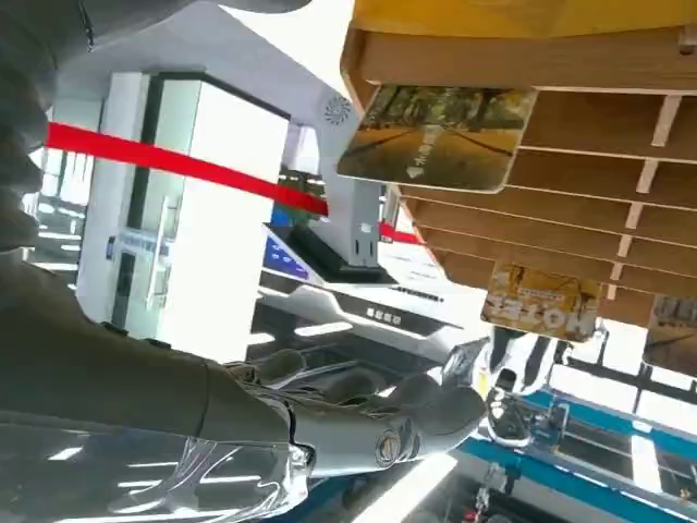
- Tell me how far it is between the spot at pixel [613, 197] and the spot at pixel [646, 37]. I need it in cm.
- Roughly 6.1 cm in a straight line.
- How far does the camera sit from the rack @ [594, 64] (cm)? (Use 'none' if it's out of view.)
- It's about 13.2 cm away.
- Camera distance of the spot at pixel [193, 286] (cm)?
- 352.9 cm or so.
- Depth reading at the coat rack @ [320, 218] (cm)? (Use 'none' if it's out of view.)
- none
